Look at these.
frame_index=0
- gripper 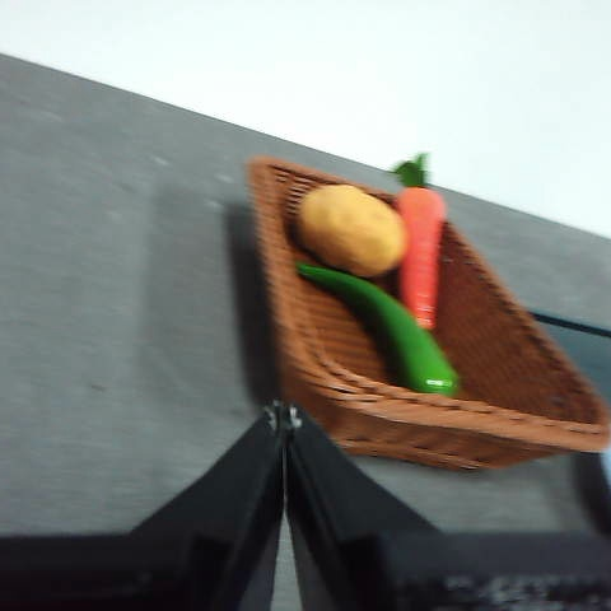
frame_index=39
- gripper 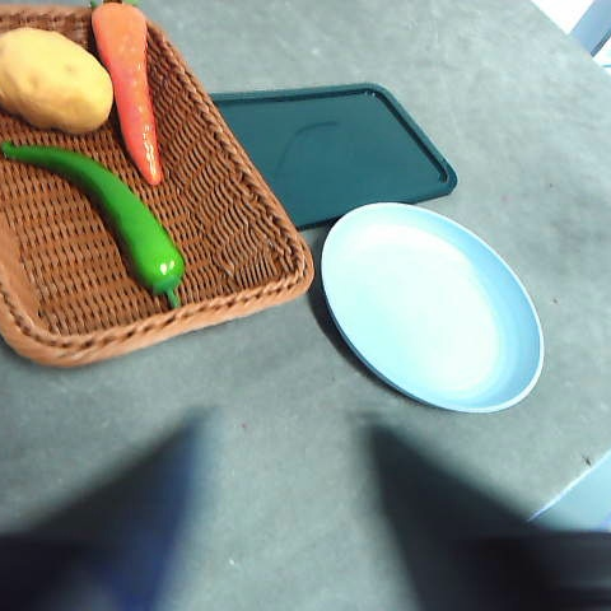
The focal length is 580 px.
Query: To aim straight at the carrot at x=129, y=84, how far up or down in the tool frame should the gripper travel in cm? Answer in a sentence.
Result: In tool coordinates, the vertical delta from the gripper's pointing axis to the carrot at x=129, y=84 is 7.5 cm up.
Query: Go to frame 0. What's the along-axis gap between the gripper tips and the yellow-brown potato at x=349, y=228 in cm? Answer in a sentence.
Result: The axial distance from the jaws to the yellow-brown potato at x=349, y=228 is 32.6 cm.
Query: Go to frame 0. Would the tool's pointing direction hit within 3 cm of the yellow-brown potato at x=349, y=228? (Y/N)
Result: N
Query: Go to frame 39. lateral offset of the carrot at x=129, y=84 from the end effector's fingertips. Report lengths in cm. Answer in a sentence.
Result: The arm's lateral step to align the jaws with the carrot at x=129, y=84 is 11.7 cm to the left.
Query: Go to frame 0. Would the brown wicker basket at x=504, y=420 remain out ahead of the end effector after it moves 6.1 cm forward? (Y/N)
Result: Y
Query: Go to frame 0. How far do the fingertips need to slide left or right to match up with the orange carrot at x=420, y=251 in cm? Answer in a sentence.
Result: The TCP must translate sideways to align with the orange carrot at x=420, y=251, by 10.8 cm to the right.
